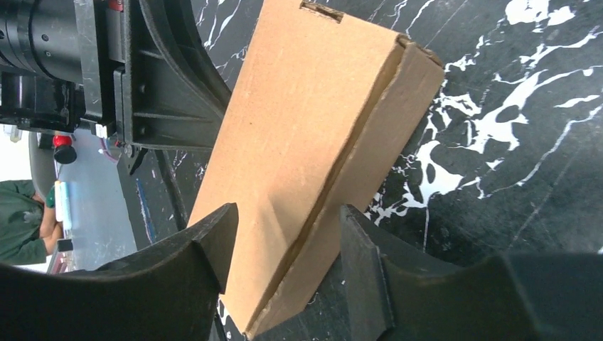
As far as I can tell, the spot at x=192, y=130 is 212 mm from the camera.
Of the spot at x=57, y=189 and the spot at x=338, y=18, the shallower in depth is the spot at x=338, y=18.
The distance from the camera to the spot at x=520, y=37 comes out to 133 mm.
